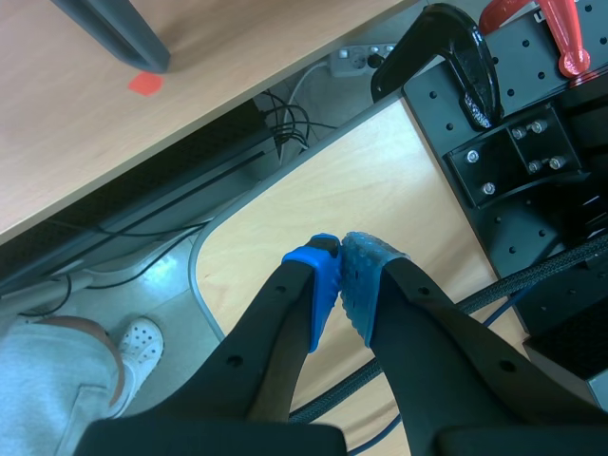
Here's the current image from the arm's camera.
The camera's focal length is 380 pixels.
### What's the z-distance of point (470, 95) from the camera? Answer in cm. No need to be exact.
30cm.

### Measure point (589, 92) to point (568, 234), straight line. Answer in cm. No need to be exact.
12cm.

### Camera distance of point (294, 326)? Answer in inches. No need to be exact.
3in.

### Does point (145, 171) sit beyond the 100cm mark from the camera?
No.

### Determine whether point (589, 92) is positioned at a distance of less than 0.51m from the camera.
Yes.

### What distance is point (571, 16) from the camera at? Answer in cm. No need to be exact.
29cm.

